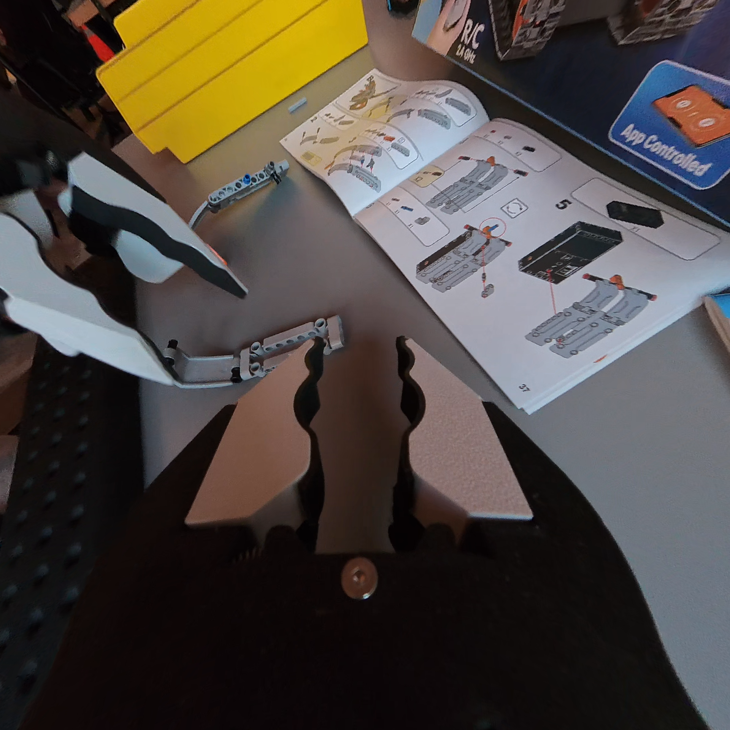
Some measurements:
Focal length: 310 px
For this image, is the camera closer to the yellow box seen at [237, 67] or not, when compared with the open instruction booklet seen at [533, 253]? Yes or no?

no

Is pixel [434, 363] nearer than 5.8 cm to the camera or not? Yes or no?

no

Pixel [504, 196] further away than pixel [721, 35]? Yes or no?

yes

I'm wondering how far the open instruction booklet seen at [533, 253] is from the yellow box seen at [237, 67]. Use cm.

38.1 cm

